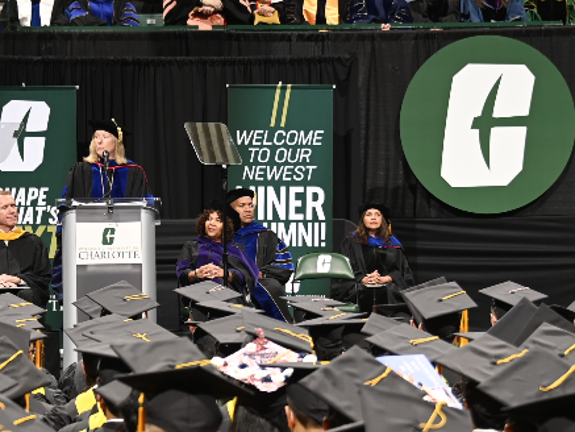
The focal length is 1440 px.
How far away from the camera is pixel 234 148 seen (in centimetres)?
1217

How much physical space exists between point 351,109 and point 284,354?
7432 mm

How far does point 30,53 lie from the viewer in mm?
12633

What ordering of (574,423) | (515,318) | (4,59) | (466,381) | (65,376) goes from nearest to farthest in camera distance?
(574,423) < (466,381) < (515,318) < (65,376) < (4,59)

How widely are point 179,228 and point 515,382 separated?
776cm

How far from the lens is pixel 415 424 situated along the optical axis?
145 inches

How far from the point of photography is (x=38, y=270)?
36.7 ft

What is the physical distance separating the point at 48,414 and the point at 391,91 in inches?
269

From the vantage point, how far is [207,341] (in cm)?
845

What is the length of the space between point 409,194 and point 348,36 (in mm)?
1499

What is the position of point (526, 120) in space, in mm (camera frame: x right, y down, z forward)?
(2106, -833, 12856)

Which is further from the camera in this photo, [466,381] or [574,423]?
[466,381]

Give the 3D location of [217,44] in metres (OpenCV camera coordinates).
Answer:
(-0.62, -1.51, 12.82)

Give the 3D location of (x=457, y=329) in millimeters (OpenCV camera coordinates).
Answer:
(1078, 725, 9165)

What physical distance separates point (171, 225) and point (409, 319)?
255 centimetres

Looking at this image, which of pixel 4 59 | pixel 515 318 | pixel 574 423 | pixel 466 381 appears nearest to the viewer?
pixel 574 423

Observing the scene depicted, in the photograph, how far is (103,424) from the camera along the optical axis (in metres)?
5.63

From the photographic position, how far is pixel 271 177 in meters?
12.5

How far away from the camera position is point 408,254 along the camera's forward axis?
41.8 ft

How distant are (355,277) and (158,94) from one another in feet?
8.47

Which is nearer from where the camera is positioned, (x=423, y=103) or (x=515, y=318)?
(x=515, y=318)

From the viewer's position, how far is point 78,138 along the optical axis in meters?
12.7
